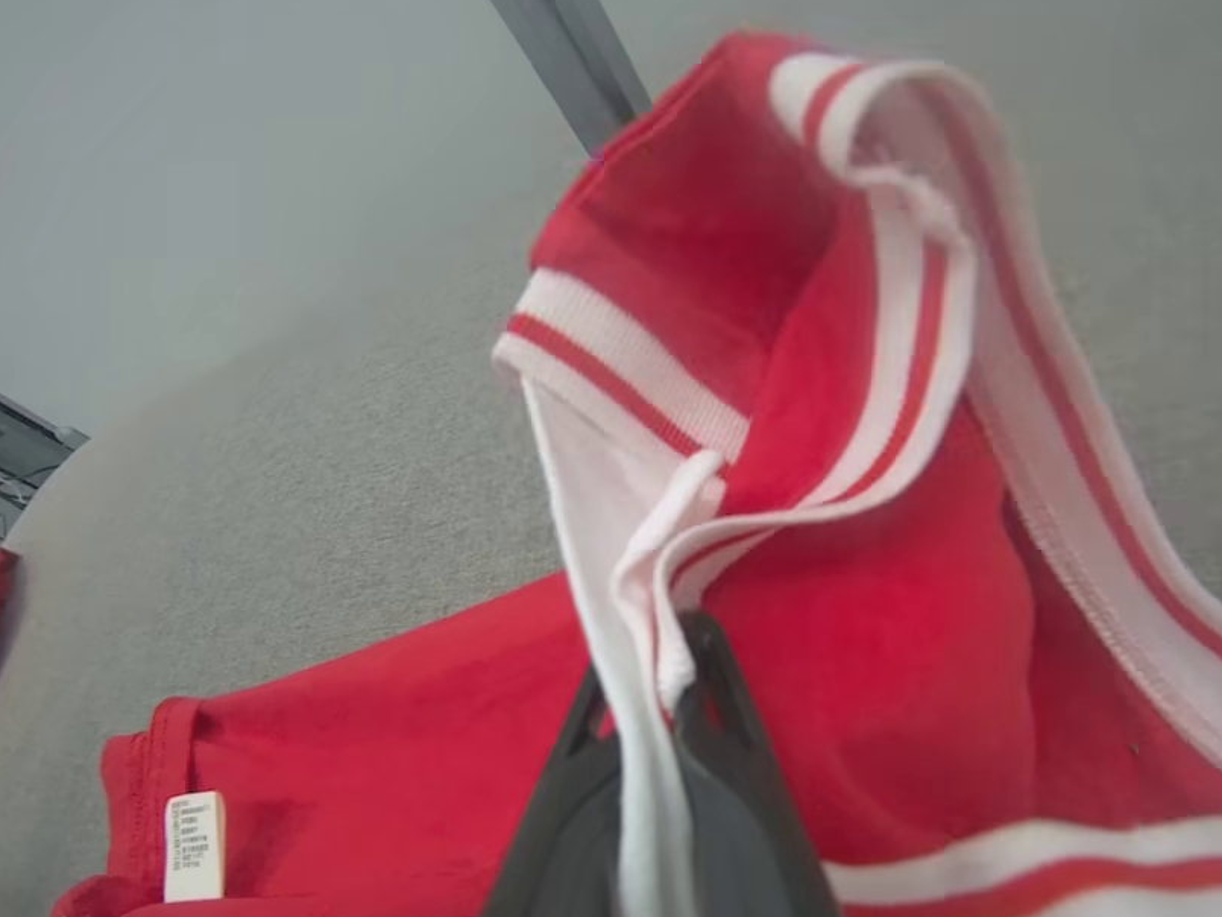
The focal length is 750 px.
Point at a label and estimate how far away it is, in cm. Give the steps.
Location: (198, 814)
Edges: (193, 898), (196, 792)
Apparent size = √((196 − 193)² + (898 − 792)²) = 106 px
Actual size ≈ 3.1 cm
Depth = focal length × actual size / apparent size = 750 × 3.1 / 106 = 21.9 cm
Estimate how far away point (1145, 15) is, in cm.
23.8
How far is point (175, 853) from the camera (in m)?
0.222
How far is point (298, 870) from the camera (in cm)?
22.6
